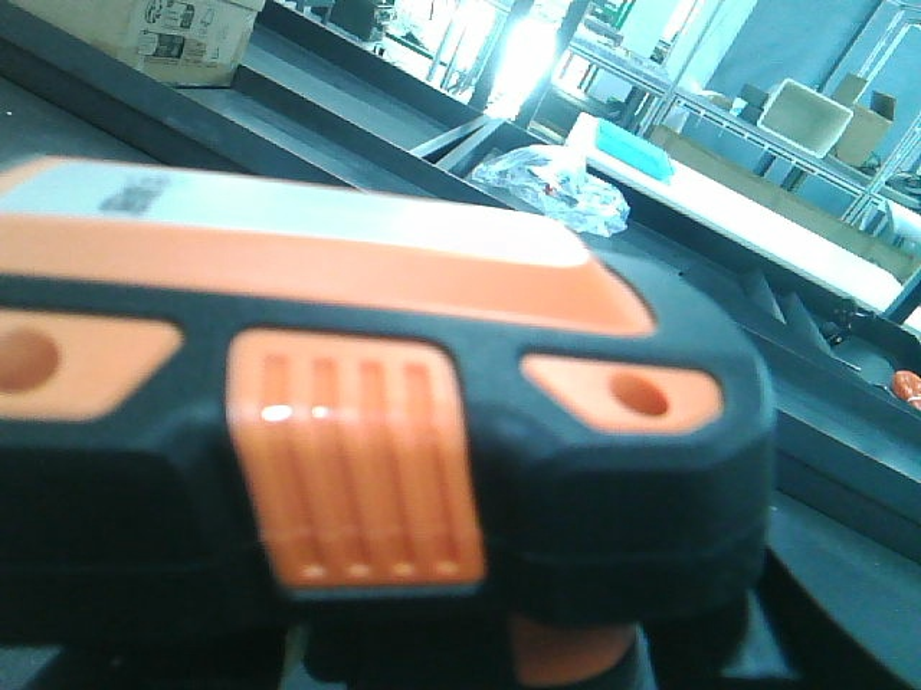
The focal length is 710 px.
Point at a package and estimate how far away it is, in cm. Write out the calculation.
Pixel: (549, 176)
Edges: (504, 155), (626, 215)
Size in pixels = √((626 − 504)² + (215 − 155)²) = 136 px
Actual size ≈ 28.4 cm
Depth = focal length × actual size / size in pixels = 710 × 28.4 / 136 = 148.3 cm
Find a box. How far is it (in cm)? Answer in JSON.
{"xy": [180, 42], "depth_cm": 83.0}
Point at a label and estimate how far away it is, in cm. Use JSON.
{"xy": [91, 190], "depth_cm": 8.2}
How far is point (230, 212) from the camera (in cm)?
8.1
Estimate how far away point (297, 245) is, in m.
0.076
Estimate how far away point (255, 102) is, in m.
1.001
